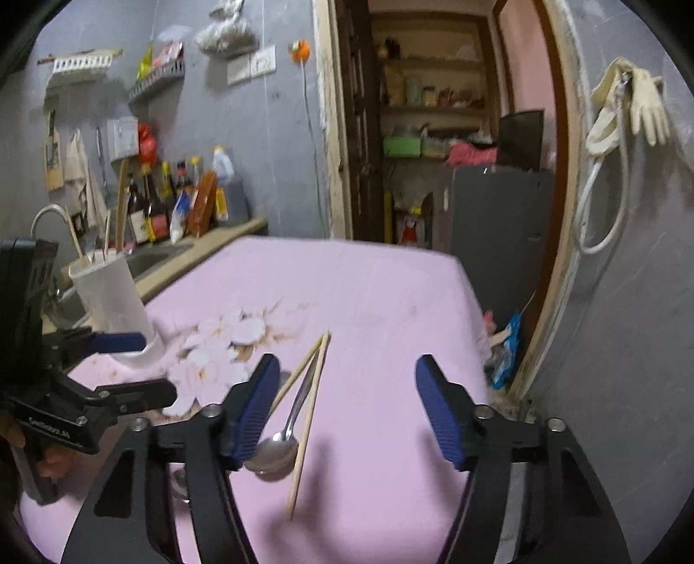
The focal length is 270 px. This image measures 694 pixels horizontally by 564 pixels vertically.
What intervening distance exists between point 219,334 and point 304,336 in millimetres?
105

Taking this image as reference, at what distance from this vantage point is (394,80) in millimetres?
1458

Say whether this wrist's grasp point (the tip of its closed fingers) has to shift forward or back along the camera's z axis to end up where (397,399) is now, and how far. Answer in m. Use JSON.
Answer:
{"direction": "forward", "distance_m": 0.072}

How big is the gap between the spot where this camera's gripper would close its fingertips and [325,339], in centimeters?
15.0

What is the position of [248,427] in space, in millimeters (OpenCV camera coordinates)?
(-31, 44, 74)

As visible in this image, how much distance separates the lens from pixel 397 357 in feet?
0.804

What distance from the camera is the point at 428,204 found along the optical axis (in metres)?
1.543

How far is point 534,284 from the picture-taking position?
40.19 inches

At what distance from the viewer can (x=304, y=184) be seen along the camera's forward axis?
0.720 m

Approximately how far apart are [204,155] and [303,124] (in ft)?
1.263

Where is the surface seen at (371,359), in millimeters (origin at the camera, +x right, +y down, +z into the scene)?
(26, 66, 247)

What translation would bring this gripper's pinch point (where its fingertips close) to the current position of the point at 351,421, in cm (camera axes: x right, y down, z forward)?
(0.5, 6.4, 5.8)

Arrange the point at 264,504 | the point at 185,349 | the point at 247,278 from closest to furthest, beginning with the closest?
1. the point at 264,504
2. the point at 185,349
3. the point at 247,278

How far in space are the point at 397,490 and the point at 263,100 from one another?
87.4cm

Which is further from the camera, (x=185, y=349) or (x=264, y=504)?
(x=185, y=349)

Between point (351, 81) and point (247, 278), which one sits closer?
point (247, 278)

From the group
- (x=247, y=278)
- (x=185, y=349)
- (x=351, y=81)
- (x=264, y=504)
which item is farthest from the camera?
(x=351, y=81)

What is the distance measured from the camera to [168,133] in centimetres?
72.3

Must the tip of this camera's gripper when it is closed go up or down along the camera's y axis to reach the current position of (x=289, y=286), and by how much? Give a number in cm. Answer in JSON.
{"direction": "up", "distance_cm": 4.2}

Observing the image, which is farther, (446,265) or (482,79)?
(482,79)

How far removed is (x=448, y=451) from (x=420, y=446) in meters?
0.111

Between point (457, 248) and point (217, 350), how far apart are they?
3.311 ft

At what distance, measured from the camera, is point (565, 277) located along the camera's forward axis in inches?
24.10

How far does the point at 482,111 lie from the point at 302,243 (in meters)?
1.794

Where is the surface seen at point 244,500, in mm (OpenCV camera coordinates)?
(-67, 141, 128)

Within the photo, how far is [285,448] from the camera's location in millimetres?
164

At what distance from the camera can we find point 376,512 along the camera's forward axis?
121mm
